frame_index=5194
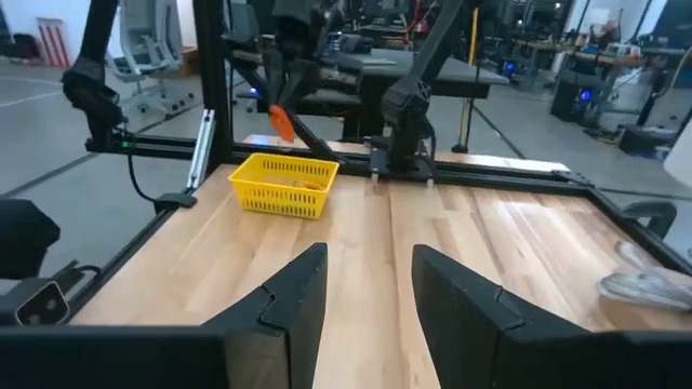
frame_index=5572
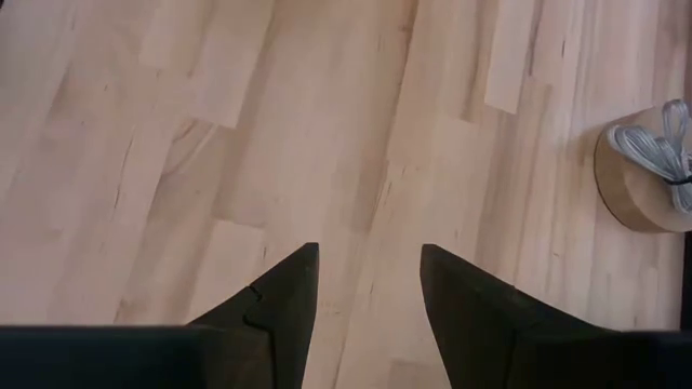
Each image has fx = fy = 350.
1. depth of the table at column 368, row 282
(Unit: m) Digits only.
0.32
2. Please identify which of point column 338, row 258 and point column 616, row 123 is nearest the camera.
point column 338, row 258
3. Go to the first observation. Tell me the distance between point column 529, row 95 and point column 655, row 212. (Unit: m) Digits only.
5.43
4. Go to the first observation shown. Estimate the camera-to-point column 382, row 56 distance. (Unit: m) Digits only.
1.07
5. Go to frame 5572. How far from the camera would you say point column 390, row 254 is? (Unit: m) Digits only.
0.33
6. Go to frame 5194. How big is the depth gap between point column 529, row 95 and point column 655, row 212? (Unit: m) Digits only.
4.68
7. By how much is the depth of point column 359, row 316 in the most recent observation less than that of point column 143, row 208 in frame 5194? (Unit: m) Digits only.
1.76
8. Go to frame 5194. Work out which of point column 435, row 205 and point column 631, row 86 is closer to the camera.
point column 435, row 205
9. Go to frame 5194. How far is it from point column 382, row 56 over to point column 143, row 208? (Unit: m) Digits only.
1.72
